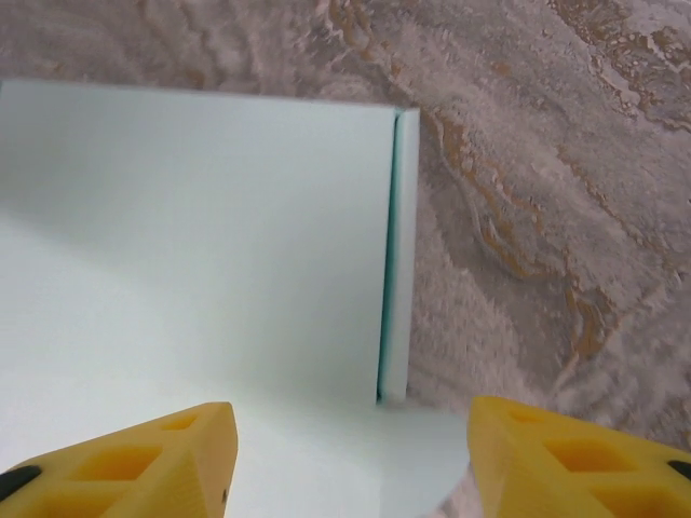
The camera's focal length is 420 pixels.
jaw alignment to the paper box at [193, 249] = 0.051 m to the left, then 0.016 m up
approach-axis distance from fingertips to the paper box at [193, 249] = 0.056 m
